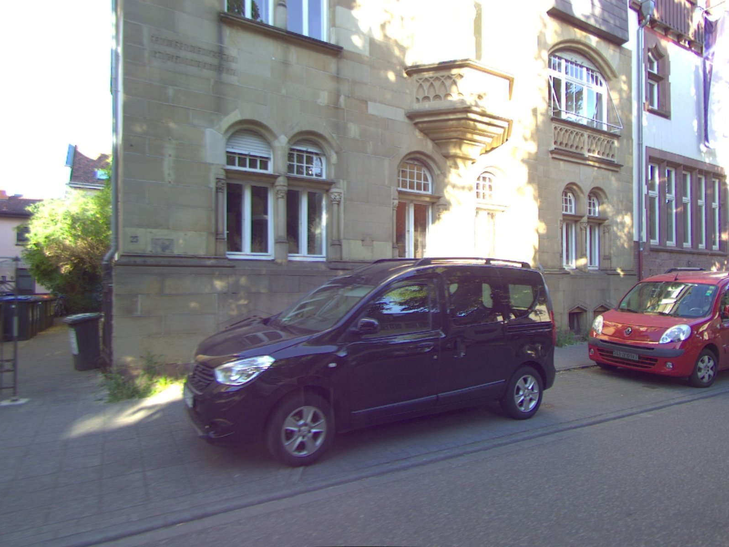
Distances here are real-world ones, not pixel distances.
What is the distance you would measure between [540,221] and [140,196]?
28.5ft

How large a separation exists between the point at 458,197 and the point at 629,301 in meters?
3.65

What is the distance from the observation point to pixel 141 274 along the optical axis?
6169 millimetres

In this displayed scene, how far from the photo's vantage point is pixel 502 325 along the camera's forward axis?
16.6ft

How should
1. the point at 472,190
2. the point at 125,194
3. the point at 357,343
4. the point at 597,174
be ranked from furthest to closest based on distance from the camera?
the point at 597,174, the point at 472,190, the point at 125,194, the point at 357,343

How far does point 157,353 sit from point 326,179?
3.71m

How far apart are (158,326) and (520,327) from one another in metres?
4.81

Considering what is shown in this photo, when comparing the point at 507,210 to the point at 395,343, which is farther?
the point at 507,210

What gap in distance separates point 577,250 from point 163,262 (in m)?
10.0

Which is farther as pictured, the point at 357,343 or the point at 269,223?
the point at 269,223

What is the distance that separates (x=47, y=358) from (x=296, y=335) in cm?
713

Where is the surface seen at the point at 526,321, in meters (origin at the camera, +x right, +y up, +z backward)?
(1.96, -0.55, -5.41)

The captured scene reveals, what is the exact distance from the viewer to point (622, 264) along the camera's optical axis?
12.5 meters

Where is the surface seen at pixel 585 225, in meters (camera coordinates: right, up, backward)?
(6.00, 1.25, -12.15)

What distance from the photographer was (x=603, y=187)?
39.8 ft

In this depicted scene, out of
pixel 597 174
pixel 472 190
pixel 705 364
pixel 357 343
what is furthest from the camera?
pixel 597 174

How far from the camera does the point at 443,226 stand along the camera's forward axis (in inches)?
357

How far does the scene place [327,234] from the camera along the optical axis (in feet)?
25.8

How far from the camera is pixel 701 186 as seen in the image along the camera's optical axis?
15103 mm

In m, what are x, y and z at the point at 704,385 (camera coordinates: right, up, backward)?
(5.29, -1.68, -6.92)

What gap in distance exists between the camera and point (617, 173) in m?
12.5

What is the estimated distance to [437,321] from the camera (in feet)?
15.3
